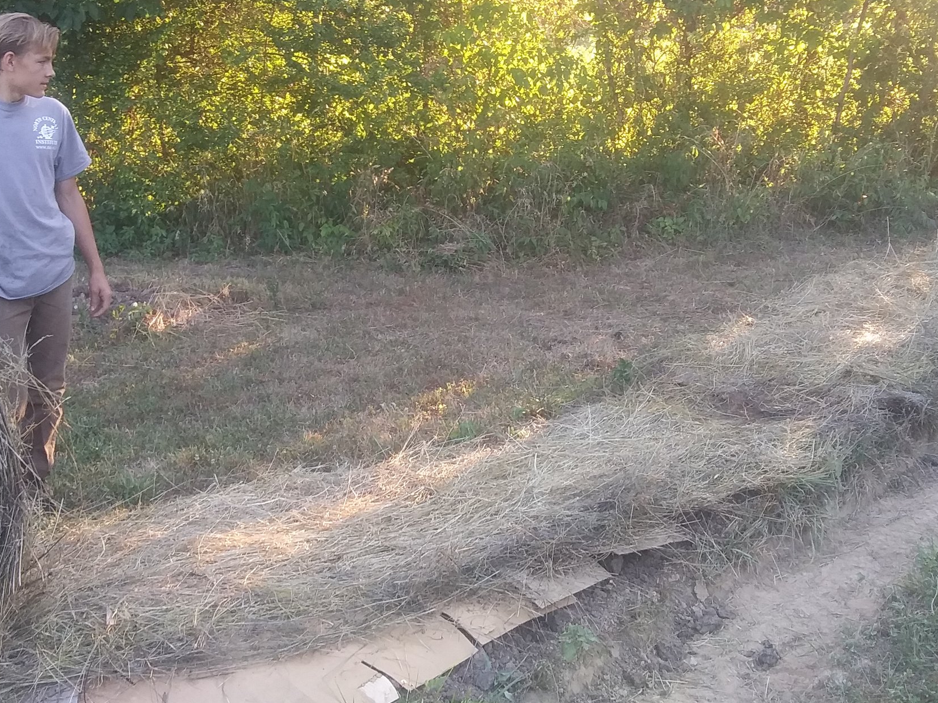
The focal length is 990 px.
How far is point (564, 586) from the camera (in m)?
3.594
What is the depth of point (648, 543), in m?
3.877
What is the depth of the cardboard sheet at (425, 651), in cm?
325.6
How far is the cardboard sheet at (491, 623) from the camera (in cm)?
343.9
